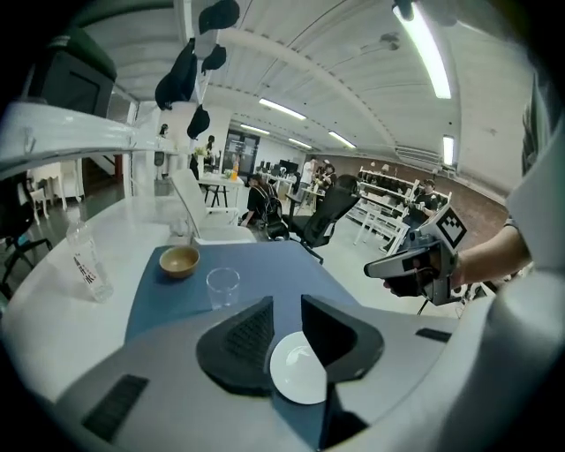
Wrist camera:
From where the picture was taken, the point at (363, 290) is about 1.434m away.
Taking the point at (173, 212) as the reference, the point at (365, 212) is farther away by 3.309m.
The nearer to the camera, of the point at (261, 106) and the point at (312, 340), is the point at (312, 340).
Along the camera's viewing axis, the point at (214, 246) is 0.483m out.
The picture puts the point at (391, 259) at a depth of 0.176m.
